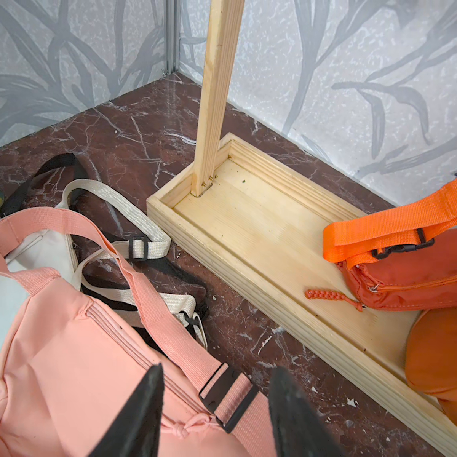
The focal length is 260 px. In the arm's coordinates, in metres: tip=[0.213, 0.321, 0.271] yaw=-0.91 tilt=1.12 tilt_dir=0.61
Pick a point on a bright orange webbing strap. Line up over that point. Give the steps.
Bright orange webbing strap: pixel (432, 210)
Where the gripper would land: (195, 418)
Error right in the image ~ 0.244 m
Error up in the image ~ 0.169 m
Image right, in the arm's axes = (cos(yaw), sin(yaw)) = (cos(-0.91), sin(-0.91)) = (0.614, -0.790)
Image up, in the arm's axes = (-sin(yaw), cos(yaw)) = (0.790, 0.614)
Move = error right * image right + error up * image up = 0.244 * (0.614, -0.790) + 0.169 * (0.790, 0.614) = (0.283, -0.089) m
New position = tip + move = (0.213, 0.321) + (0.283, -0.089) = (0.496, 0.232) m
Distance to move = sqrt(0.283**2 + (-0.089)**2) = 0.297 m
Lined up already (within 0.02 m)? 0.297 >= 0.02, so no
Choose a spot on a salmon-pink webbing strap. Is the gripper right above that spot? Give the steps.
Salmon-pink webbing strap: pixel (8, 232)
Where the gripper would land: (195, 418)
Error right in the image ~ -0.242 m
Error up in the image ~ 0.171 m
Image right, in the arm's axes = (cos(yaw), sin(yaw)) = (cos(-0.91), sin(-0.91)) = (0.614, -0.790)
Image up, in the arm's axes = (-sin(yaw), cos(yaw)) = (0.790, 0.614)
Move = error right * image right + error up * image up = -0.242 * (0.614, -0.790) + 0.171 * (0.790, 0.614) = (-0.013, 0.296) m
New position = tip + move = (0.213, 0.321) + (-0.013, 0.296) = (0.200, 0.617) m
Distance to move = sqrt((-0.013)**2 + 0.296**2) = 0.296 m
Lined up (within 0.02 m)? 0.296 >= 0.02, so no
